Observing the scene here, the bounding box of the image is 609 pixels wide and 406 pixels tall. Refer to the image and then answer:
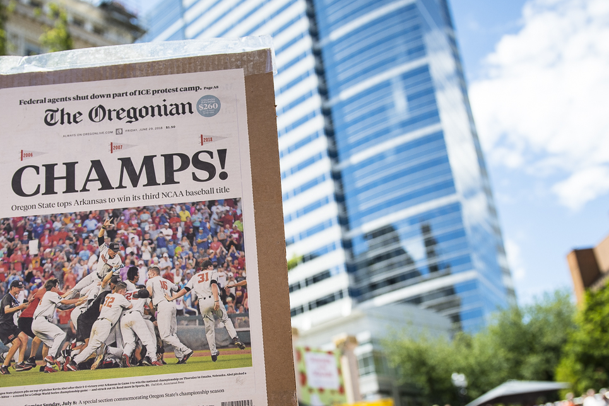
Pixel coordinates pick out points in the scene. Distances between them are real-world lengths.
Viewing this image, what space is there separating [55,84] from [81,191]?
0.41 metres

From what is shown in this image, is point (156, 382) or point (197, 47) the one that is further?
point (197, 47)

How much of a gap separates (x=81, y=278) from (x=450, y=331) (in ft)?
250

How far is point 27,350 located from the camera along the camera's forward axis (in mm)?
1942

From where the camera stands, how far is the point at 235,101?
7.35ft

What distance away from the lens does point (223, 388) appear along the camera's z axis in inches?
75.7

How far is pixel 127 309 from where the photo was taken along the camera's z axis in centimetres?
198

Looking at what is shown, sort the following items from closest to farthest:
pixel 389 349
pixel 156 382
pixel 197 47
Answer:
pixel 156 382 → pixel 197 47 → pixel 389 349

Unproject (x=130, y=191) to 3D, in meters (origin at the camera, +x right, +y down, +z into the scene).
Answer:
(-0.57, -0.04, 2.10)

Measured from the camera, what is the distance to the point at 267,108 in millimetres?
2212

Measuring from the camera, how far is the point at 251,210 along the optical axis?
83.0 inches

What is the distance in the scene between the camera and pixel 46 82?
7.29ft

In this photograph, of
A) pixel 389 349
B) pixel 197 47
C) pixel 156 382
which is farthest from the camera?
pixel 389 349

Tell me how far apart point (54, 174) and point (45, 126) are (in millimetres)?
175

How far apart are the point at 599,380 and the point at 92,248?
42644 mm

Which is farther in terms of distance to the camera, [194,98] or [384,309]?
[384,309]

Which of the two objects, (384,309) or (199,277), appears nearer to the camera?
(199,277)

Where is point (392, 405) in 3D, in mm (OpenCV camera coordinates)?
(4656, 10840, 33628)

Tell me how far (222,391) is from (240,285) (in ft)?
1.10

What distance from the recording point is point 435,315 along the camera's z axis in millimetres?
72265

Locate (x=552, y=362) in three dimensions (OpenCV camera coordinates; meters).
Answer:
(19.02, 12.28, 48.92)

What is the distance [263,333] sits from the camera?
1997mm

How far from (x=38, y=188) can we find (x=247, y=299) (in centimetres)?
79
